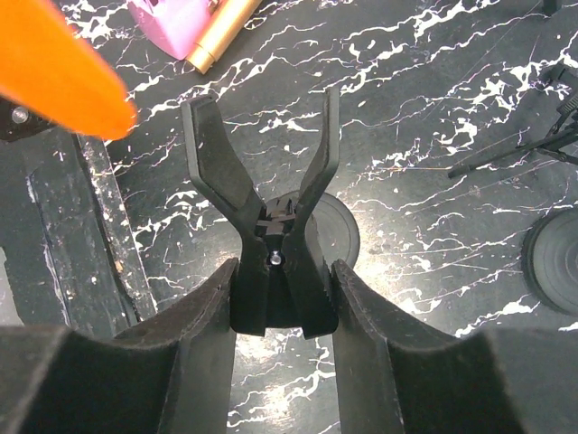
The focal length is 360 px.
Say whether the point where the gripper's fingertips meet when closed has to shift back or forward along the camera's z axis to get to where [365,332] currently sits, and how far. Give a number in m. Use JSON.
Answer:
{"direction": "back", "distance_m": 0.073}

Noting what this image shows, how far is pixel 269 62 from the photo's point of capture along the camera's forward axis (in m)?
0.400

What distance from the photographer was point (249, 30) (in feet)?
1.329

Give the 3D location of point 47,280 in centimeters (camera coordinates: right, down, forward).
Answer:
(-27.5, 6.8, 39.8)

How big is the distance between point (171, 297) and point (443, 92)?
37.2 centimetres

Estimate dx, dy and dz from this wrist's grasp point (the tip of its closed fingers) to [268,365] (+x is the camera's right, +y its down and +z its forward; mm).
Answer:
(-20, 132, 221)

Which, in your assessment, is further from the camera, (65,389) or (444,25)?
(444,25)

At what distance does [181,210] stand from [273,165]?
0.369ft

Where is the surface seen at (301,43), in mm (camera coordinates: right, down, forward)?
(13, -200, 399)

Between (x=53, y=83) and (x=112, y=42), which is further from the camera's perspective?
(x=112, y=42)

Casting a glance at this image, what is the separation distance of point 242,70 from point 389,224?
23.8 centimetres

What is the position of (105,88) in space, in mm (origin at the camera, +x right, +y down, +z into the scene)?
(-76, -54, 144)

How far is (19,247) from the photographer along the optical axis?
1.324 ft

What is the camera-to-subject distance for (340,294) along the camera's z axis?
0.108 meters

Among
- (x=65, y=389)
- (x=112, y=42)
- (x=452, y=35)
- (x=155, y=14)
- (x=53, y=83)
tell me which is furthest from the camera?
(x=112, y=42)

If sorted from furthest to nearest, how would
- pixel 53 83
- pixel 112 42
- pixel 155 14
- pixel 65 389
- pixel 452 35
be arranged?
pixel 112 42 > pixel 452 35 > pixel 155 14 > pixel 53 83 > pixel 65 389

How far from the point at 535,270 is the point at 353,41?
30.7 centimetres

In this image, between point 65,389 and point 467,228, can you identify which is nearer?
point 65,389

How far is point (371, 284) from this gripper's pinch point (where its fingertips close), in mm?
242

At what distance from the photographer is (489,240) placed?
36.5 cm

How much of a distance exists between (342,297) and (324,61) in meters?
0.355

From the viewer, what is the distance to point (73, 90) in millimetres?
128

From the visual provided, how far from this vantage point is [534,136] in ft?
1.216

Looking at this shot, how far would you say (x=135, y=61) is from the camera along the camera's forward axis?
16.25 inches

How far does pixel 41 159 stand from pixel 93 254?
0.131m

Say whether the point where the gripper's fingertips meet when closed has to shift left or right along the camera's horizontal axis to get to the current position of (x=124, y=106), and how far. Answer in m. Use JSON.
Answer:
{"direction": "left", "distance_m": 0.076}

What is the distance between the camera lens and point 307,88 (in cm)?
39.4
